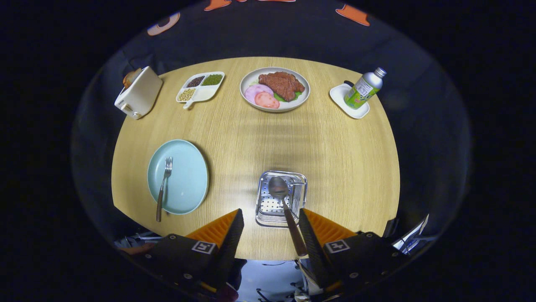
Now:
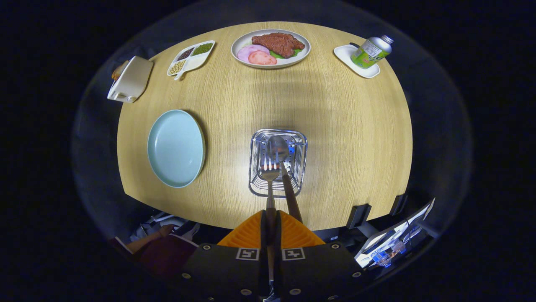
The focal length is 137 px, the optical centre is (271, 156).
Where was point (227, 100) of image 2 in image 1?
[233, 139]
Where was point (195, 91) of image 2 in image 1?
[202, 124]
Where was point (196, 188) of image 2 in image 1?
[195, 217]
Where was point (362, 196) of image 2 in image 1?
[354, 225]
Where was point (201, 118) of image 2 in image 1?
[206, 153]
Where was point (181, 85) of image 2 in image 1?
[189, 115]
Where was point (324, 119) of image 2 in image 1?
[319, 161]
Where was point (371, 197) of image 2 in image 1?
[363, 225]
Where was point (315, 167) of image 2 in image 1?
[310, 204]
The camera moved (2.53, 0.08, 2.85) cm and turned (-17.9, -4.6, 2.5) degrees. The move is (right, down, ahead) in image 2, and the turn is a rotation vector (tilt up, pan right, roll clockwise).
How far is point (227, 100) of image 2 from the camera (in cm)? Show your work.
Same point in image 1: (233, 139)
Lens distortion: too large to triangulate
Estimated depth ≈ 26.8 cm
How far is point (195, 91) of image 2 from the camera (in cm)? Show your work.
Same point in image 1: (202, 124)
Lens distortion: too large to triangulate
Estimated depth ≈ 26.9 cm
